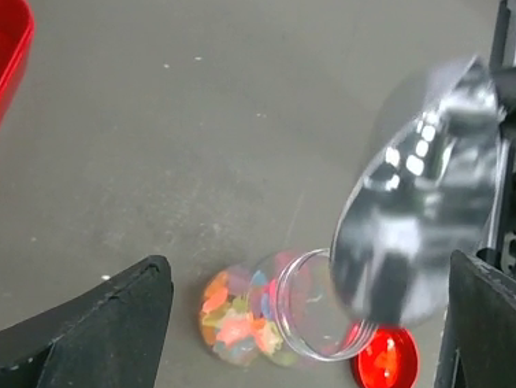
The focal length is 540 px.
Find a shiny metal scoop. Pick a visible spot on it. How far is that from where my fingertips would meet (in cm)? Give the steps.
Where the fingertips would meet: at (307, 267), depth ≈ 14.9 cm
Shiny metal scoop: at (420, 203), depth ≈ 18.5 cm
Ahead = object depth - fingertip depth = 18.5 - 14.9 = 3.6 cm
Right of the fingertips ≈ 3.9 cm
Down from the fingertips ≈ -1.7 cm
Straight-line distance = √(ahead² + right² + down²) = √(3.6² + 3.9² + (-1.7)²) = 5.6 cm
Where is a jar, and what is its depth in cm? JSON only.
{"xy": [277, 310], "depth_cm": 30.5}
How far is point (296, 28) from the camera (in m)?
0.495
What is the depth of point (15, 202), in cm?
34.1
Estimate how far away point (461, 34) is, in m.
0.625
